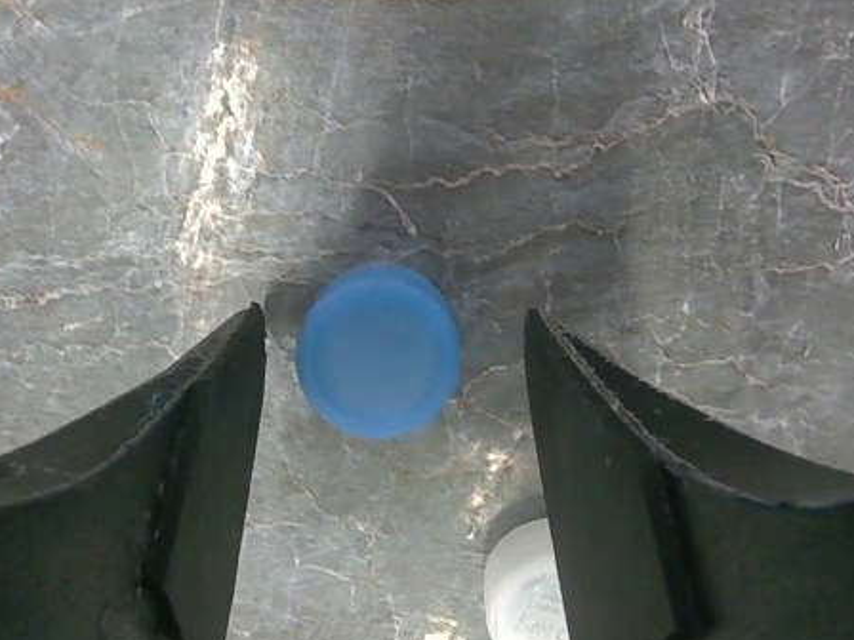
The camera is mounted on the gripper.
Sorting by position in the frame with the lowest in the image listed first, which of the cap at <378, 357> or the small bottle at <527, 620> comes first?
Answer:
the small bottle
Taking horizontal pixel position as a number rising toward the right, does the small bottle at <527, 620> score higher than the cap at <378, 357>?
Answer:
yes
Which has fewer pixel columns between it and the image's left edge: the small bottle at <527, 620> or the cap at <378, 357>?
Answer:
the cap
